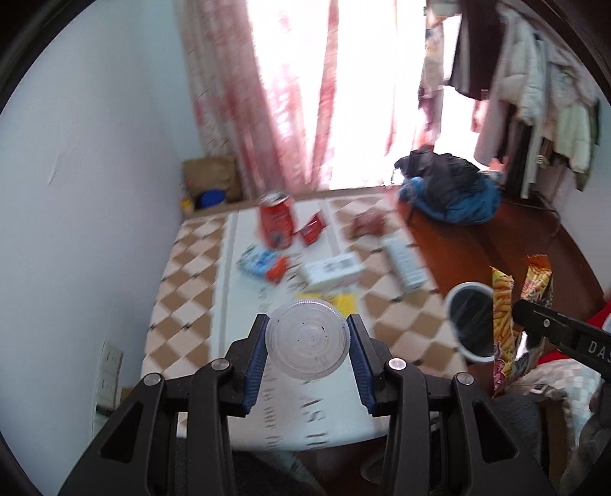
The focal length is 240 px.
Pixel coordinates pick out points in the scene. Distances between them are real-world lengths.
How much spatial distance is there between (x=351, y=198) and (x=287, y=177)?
1.961 ft

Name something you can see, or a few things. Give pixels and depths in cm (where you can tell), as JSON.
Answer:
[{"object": "yellow pack", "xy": [339, 301]}, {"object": "cardboard box", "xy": [210, 176], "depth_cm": 108.4}, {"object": "trash bin", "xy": [470, 321], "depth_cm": 63.3}, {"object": "clear plastic cup", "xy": [307, 340]}, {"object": "red can", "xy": [275, 225], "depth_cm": 43.4}, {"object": "table", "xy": [191, 275], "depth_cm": 44.6}]

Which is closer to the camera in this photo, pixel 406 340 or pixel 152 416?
pixel 152 416

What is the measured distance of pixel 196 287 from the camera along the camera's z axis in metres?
0.426

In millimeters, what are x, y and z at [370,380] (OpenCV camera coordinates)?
(23, 45, 76)

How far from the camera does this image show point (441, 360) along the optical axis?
1.001 ft

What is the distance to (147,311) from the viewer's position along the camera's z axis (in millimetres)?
723

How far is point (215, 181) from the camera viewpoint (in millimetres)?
1101

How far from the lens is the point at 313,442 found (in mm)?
246

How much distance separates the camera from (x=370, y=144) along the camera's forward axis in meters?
1.089

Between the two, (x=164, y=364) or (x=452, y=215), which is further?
(x=452, y=215)

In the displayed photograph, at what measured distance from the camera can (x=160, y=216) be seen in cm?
86.7

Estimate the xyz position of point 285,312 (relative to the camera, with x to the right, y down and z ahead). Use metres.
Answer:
(-0.012, 0.029, 0.127)

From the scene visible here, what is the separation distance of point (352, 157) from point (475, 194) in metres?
0.673

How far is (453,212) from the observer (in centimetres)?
100.1

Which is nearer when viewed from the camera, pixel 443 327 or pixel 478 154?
pixel 443 327

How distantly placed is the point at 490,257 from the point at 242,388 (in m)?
1.303

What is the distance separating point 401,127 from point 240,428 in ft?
4.396
